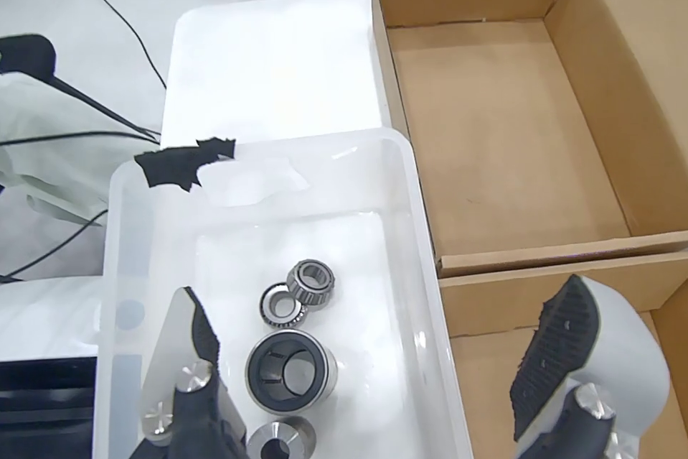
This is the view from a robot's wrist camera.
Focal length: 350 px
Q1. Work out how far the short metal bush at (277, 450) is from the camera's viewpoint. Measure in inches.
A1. Around 8in.

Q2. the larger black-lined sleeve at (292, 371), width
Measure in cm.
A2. About 5cm.

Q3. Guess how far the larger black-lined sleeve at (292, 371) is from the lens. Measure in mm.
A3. The depth is 221mm.

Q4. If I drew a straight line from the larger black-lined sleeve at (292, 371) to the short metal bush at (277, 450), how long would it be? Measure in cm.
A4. Somewhere around 5cm.

